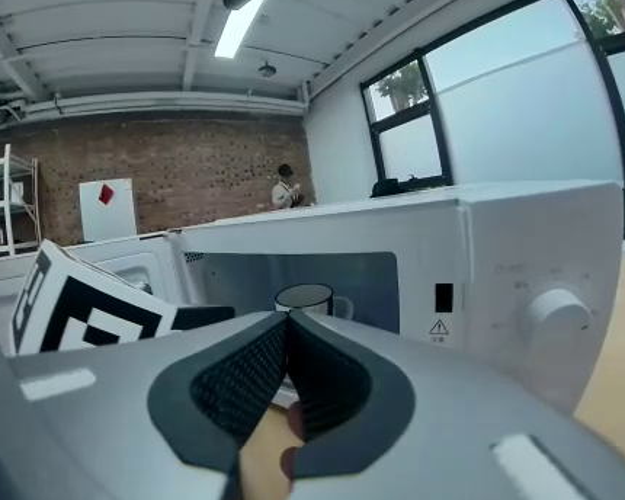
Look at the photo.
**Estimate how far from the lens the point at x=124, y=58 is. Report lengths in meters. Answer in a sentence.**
I'd estimate 1.35 meters.

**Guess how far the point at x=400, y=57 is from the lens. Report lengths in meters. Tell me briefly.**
2.08 meters, roughly.

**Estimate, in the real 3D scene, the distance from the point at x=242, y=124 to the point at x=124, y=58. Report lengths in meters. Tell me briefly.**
Roughly 1.94 meters in a straight line.

